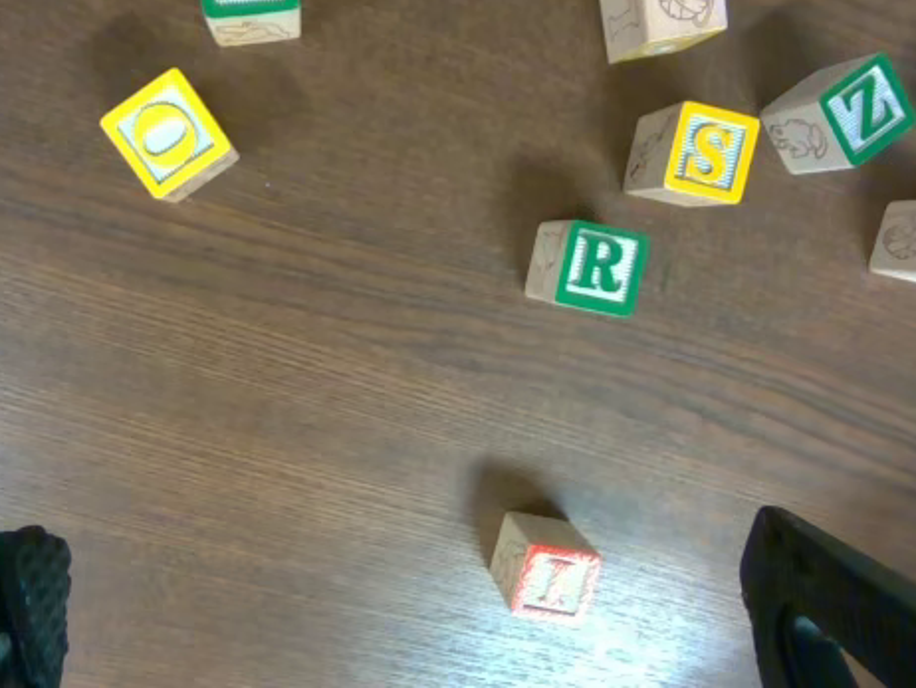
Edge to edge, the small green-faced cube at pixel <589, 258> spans 0.039m.
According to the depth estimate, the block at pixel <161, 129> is 0.204m from the camera.
